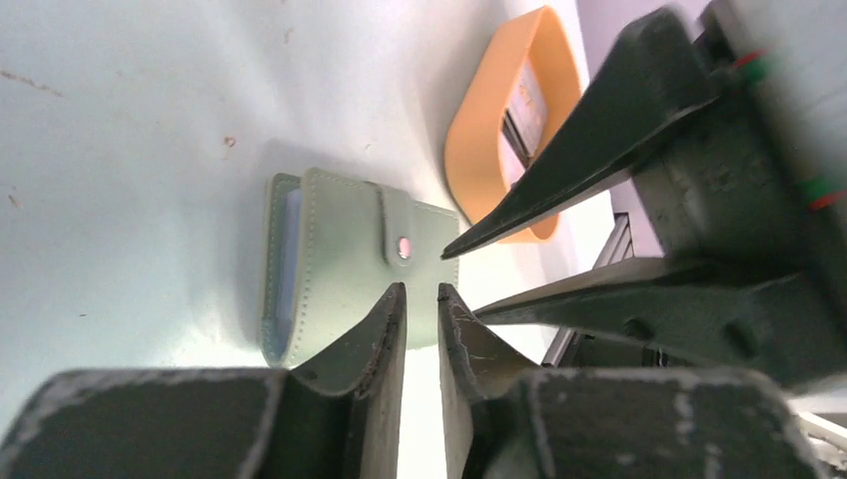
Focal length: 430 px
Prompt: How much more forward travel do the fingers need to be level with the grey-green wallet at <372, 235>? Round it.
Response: 4 cm more.

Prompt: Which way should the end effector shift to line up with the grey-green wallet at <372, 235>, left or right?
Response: Easy: left.

